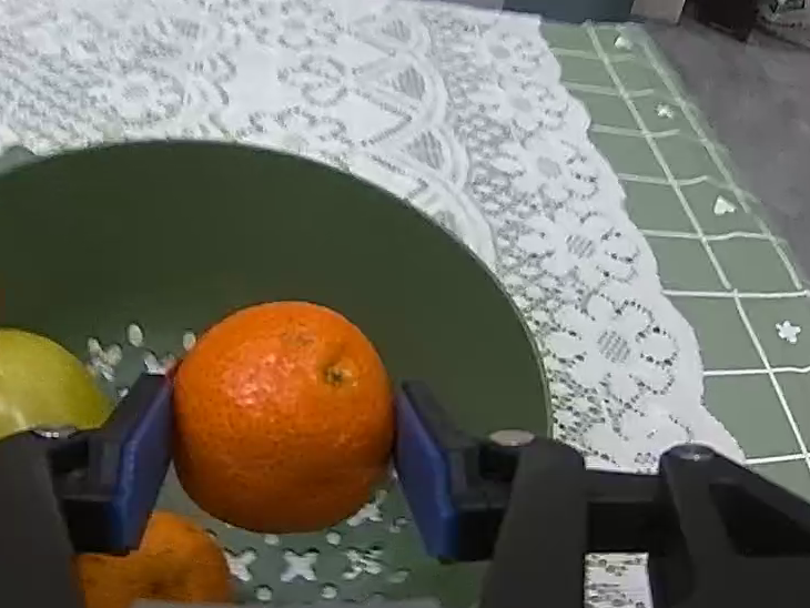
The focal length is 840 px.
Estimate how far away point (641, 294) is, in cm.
36.8
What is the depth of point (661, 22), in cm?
166.7
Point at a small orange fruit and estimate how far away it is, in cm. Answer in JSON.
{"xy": [283, 393], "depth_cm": 13.1}
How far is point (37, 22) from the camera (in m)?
0.514
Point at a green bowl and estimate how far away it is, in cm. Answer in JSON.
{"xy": [117, 252], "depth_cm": 29.3}
